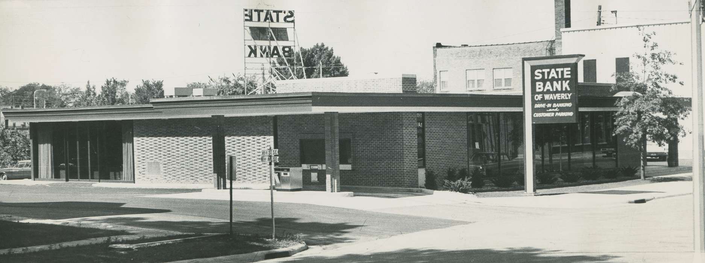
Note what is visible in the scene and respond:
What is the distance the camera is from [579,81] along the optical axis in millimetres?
48875

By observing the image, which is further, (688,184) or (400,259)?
(688,184)

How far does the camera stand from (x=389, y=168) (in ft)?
98.4

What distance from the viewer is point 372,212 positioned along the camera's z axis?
23.7 metres

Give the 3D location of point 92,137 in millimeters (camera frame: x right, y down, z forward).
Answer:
(-14486, 325, 38969)

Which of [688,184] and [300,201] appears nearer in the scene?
[300,201]

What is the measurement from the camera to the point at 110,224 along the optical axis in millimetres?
20125

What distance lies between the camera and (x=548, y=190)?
31156 mm

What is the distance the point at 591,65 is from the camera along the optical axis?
51.4 meters

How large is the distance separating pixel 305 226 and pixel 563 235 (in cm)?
727

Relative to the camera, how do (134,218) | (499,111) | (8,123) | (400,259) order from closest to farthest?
(400,259) → (134,218) → (499,111) → (8,123)

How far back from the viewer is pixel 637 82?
3466 cm

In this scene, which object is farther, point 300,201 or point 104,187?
point 104,187

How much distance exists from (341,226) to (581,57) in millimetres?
12485

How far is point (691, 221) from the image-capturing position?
779 inches

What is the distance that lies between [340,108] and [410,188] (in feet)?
17.4

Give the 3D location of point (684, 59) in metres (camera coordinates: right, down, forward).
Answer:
(23.10, -4.98, 48.62)

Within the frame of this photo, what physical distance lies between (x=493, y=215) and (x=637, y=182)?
15465 millimetres

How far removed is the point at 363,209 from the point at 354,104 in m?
4.48

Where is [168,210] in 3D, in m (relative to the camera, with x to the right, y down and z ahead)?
(-6.25, 2.69, 23.77)

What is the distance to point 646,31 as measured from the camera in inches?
1940

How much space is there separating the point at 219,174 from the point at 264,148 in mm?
2389

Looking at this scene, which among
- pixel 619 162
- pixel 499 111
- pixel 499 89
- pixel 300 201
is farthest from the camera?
pixel 499 89
